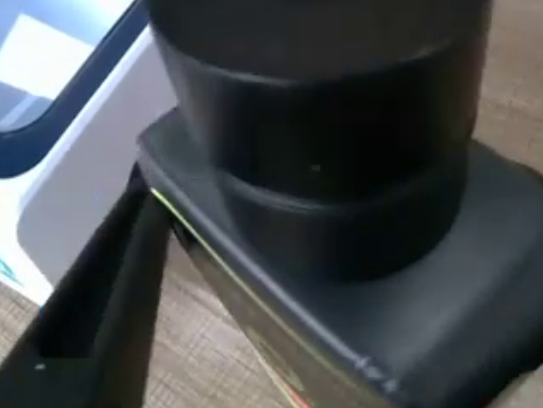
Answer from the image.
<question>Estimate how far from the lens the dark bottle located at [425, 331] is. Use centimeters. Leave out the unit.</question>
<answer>7.1</answer>
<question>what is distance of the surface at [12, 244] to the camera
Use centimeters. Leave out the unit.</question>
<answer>14.6</answer>
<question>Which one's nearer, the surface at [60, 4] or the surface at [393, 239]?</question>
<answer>surface at [393, 239]</answer>
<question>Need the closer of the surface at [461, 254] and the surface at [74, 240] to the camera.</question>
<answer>surface at [461, 254]</answer>
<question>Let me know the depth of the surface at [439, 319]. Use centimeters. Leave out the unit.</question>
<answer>7.1</answer>
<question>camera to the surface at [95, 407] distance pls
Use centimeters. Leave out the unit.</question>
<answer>7.3</answer>
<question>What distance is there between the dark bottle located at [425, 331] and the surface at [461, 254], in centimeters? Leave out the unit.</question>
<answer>1.1</answer>
